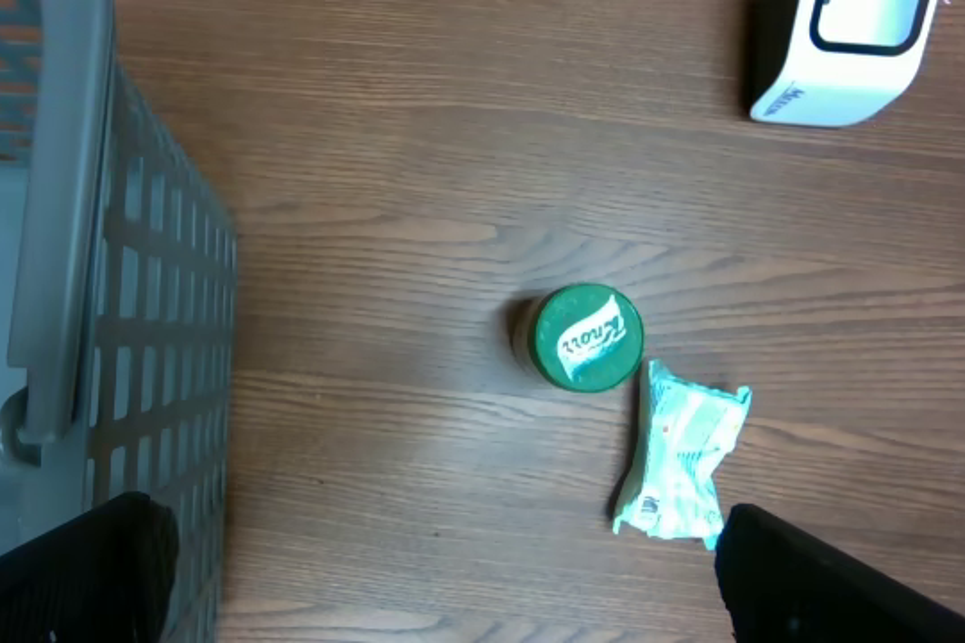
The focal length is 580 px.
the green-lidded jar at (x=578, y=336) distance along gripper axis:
227 millimeters
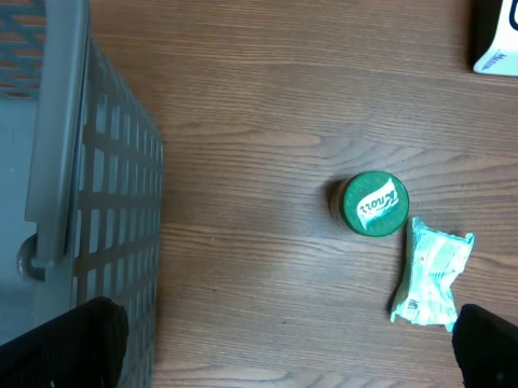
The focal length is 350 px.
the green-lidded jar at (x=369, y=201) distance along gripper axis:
228 millimeters
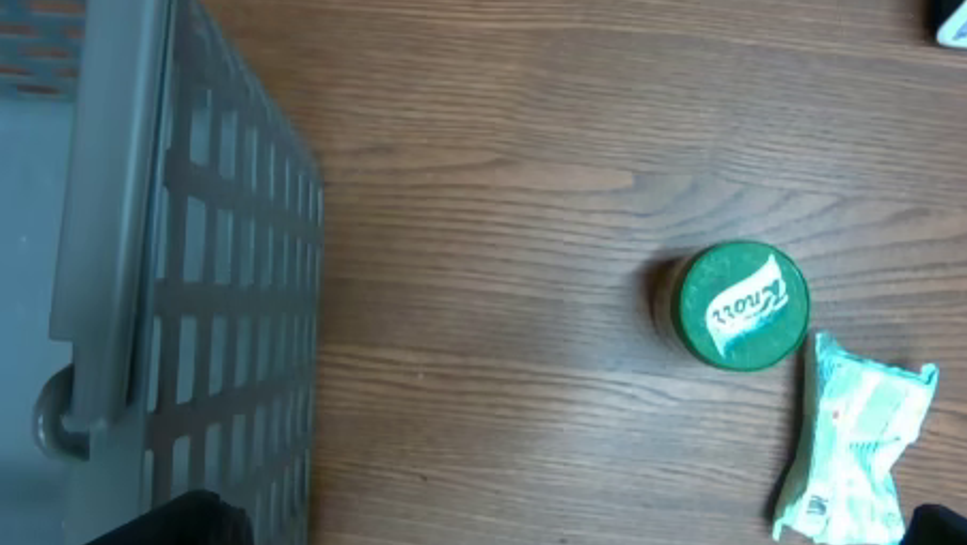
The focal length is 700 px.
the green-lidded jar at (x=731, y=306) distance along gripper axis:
227 millimeters
